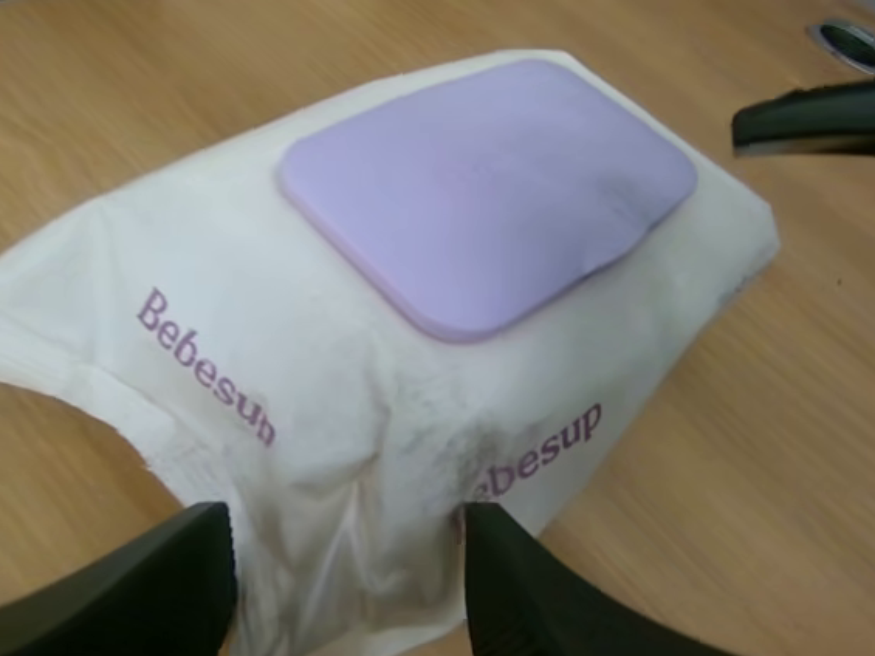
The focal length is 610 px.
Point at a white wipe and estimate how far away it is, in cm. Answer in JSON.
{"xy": [180, 308], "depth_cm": 12.5}
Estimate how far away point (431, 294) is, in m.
0.123
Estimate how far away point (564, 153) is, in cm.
15.9
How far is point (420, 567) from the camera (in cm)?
11.8
